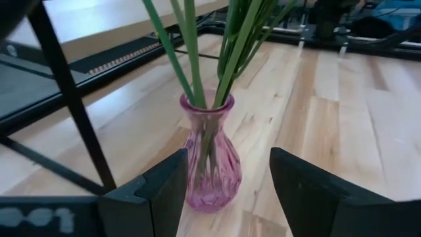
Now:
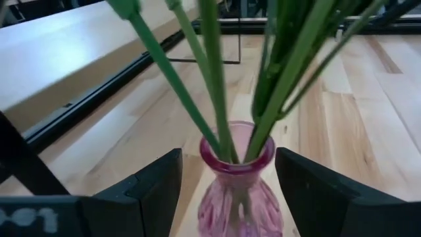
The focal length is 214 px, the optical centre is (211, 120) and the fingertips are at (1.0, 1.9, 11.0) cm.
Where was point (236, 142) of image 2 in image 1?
[207, 95]
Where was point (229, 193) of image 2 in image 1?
[200, 135]
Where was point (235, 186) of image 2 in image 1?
[205, 129]
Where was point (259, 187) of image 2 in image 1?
[223, 135]
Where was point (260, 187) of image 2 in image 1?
[224, 136]
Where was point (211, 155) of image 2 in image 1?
[187, 103]
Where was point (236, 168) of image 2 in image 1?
[204, 110]
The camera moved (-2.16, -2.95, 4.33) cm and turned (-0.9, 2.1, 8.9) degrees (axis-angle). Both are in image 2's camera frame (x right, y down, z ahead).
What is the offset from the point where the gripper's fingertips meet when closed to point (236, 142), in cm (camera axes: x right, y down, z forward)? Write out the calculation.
In image 1: (207, 95)
Lens distortion: small
Without the rotation = (207, 95) rotated by (0.9, -2.1, -8.9) degrees = (195, 93)
Parallax in y = 93 - 142 = -49 px
Pixels from centre = 93 - 120 = -27 px
Depth = (focal length * move down - pixels from centre * move ahead) / parallax = (214 * (-2.95) - (-27) * 4.33) / (-49) = (-631.3 - (-116.91)) / (-49) = -514.39 / (-49) = 10.5 cm
Right of the camera = (x - centre x) * depth / focal length = (236 - 211) * 10.5 / 214 = 1.2 cm
Down from the camera = (y - centre y) * depth / focal length = (142 - 120) * 10.5 / 214 = 1.1 cm
From the fingertips = (right, down, depth) - fingertips = (1.2, 1.1, 10.5) - (1.0, 1.9, 11.0) = (0.2, -0.8, -0.5) cm
Between the fingers? yes
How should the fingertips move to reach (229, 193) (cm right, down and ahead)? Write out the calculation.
In image 1: (200, 135)
Lens distortion: small
Without the rotation = (200, 135) rotated by (0.9, -2.1, -8.9) degrees = (194, 134)
Parallax in y = 134 - 193 = -59 px
Pixels from centre = 134 - 120 = 14 px
Depth = (focal length * move down - pixels from centre * move ahead) / parallax = (214 * (-2.95) - 14 * 4.33) / (-59) = (-631.3 - 60.62) / (-59) = -691.92 / (-59) = 11.7 cm
Right of the camera = (x - centre x) * depth / focal length = (229 - 211) * 11.7 / 214 = 1.0 cm
Down from the camera = (y - centre y) * depth / focal length = (193 - 120) * 11.7 / 214 = 4.0 cm
From the fingertips = (right, down, depth) - fingertips = (1.0, 4.0, 11.7) - (1.0, 1.9, 11.0) = (0.0, 2.1, 0.7) cm
Between the fingers? no
